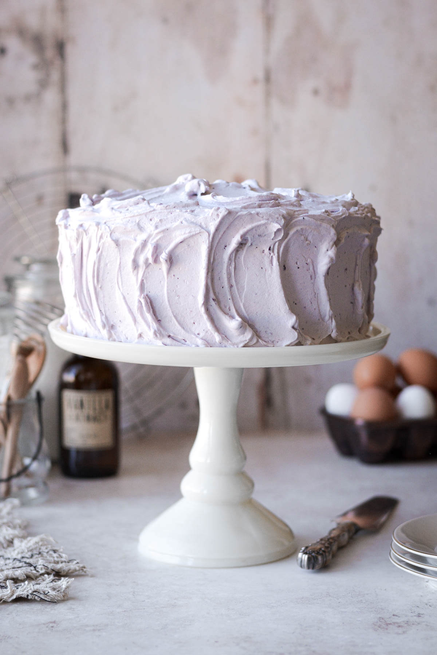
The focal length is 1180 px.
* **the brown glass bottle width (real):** 5.0 centimetres
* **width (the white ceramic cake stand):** 22.9 centimetres
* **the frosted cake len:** 20.8 centimetres
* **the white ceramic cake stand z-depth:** 85.0 centimetres
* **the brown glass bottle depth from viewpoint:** 101.4 centimetres
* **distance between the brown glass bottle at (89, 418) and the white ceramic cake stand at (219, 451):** 19.9 centimetres
